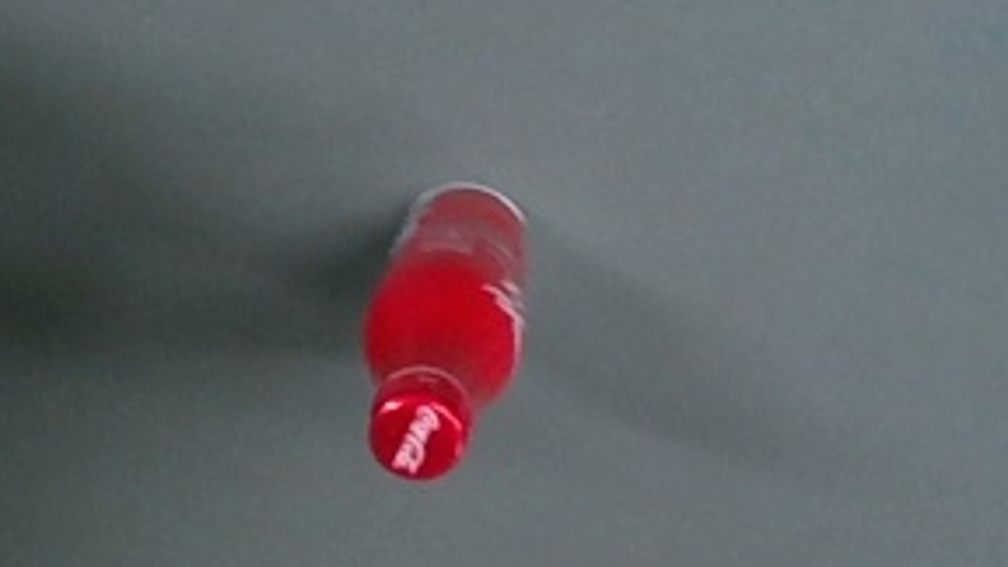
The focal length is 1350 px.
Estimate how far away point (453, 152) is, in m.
0.54
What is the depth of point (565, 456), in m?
0.59
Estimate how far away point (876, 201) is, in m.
0.54
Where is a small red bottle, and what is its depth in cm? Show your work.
Location: (446, 302)
Opposite edges: (365, 334), (519, 334)
Span in the image = 519 - 365 = 154 px
True span ~ 4.9 cm
Distance = focal length * true span / span in the image = 1350 * 4.9 / 154 = 43.0 cm
